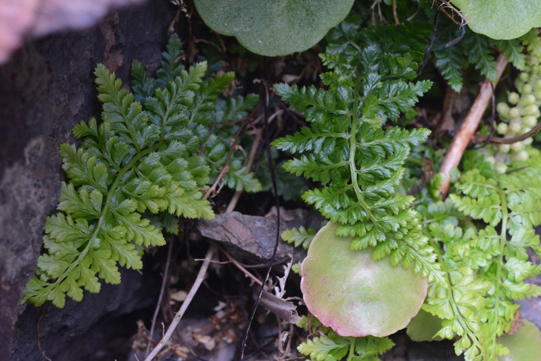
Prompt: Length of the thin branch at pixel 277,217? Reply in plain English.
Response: At full length, the thin branch at pixel 277,217 measures close to 4in.

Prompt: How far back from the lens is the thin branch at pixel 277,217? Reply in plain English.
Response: The thin branch at pixel 277,217 sits 6in from the camera.

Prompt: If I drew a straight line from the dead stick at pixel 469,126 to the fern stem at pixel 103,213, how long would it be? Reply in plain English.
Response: In the real scene, the dead stick at pixel 469,126 and the fern stem at pixel 103,213 are separated by 5in, point to point.

